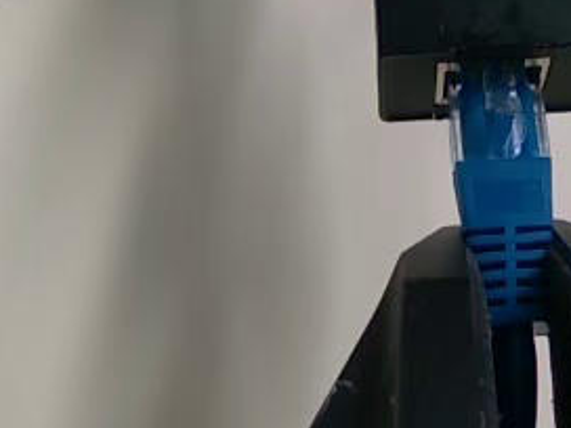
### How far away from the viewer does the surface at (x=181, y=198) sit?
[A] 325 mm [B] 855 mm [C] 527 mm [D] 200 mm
[D] 200 mm

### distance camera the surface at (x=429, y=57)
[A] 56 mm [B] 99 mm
[B] 99 mm

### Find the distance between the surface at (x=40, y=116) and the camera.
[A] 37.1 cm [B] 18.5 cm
[B] 18.5 cm

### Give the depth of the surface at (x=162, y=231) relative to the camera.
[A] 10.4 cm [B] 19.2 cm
[B] 19.2 cm

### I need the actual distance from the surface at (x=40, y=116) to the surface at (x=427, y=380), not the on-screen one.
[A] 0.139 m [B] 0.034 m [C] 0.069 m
[A] 0.139 m

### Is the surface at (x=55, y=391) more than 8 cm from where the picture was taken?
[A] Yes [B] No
[A] Yes

